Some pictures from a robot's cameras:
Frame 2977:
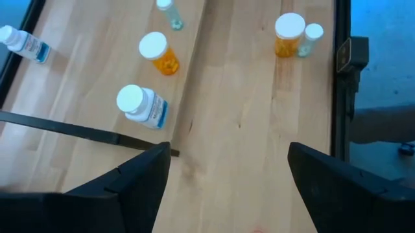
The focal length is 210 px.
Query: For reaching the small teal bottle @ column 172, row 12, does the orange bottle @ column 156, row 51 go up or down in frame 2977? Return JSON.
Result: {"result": "up"}
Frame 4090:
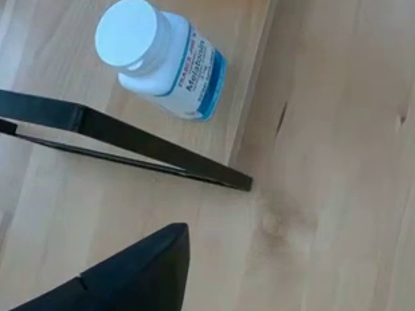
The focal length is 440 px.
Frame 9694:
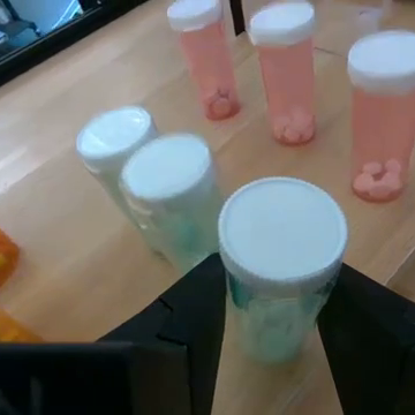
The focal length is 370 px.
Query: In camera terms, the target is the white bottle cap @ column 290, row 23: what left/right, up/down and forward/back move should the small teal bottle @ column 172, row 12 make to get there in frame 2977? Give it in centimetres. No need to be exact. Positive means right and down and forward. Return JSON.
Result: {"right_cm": 19, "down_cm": 3, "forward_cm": -3}
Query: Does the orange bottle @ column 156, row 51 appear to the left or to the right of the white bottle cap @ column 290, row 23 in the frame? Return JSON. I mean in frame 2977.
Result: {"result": "left"}
